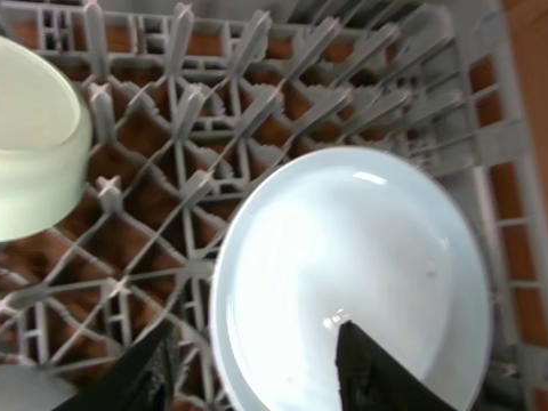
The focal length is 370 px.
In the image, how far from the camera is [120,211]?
0.256 metres

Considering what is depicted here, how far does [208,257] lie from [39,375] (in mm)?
128

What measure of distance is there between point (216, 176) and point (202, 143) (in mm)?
29

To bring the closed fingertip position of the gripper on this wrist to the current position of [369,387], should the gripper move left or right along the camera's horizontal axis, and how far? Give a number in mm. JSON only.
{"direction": "right", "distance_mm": 23}

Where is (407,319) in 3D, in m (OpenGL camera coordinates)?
(0.093, -0.080, -0.263)

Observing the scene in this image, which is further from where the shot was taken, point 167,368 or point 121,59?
point 121,59

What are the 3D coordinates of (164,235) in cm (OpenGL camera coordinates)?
(-8.2, -2.3, -27.6)

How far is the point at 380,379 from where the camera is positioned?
0.214 ft

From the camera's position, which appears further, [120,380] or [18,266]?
[18,266]

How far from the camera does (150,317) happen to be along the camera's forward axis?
26.3 centimetres

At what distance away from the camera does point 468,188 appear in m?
0.346

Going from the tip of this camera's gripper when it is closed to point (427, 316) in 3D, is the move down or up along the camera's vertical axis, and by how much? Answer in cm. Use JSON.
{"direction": "down", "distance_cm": 4.5}

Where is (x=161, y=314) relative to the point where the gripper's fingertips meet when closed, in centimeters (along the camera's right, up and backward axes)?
(-7.4, -4.2, -16.1)

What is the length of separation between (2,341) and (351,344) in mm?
241

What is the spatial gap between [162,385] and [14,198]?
140 millimetres

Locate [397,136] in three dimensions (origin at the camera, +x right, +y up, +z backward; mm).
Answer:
(120, 67, -364)

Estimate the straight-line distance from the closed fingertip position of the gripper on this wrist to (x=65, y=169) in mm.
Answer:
147

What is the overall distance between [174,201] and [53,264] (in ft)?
0.309

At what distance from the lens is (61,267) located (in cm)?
24.1

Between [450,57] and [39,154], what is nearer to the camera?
[39,154]

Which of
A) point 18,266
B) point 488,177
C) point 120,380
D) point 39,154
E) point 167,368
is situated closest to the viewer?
point 120,380

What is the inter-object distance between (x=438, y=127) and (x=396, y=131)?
49mm

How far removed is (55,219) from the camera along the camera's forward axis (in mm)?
200

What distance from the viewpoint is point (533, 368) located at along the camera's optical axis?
0.315m

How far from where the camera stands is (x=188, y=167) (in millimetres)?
287

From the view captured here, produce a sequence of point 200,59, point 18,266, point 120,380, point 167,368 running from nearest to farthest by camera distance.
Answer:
point 120,380 < point 167,368 < point 18,266 < point 200,59

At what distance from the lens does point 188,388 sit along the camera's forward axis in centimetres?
26.3
